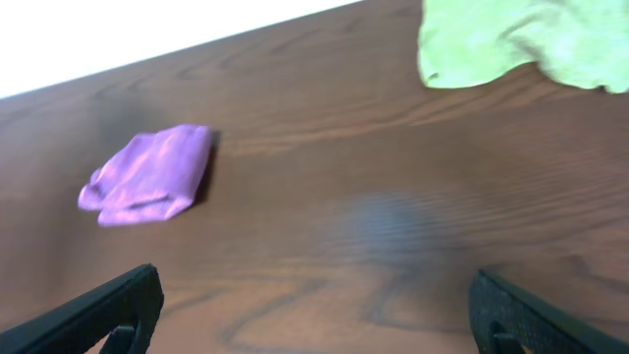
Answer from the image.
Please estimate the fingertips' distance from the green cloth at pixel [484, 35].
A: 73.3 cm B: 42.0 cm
B: 42.0 cm
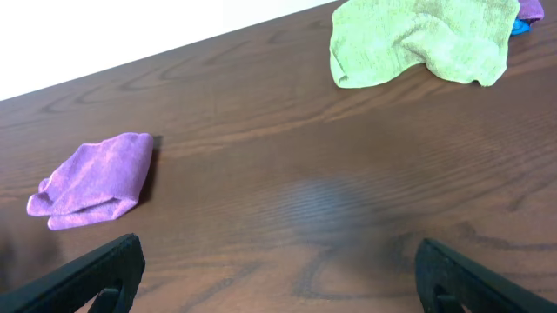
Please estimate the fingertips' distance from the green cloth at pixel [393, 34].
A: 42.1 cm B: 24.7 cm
A: 42.1 cm
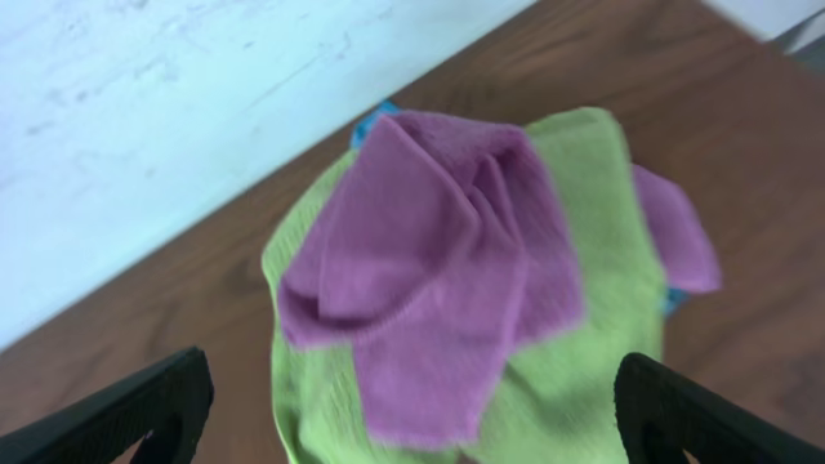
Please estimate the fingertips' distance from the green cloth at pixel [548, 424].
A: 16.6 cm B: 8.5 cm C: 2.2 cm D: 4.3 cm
A: 16.6 cm
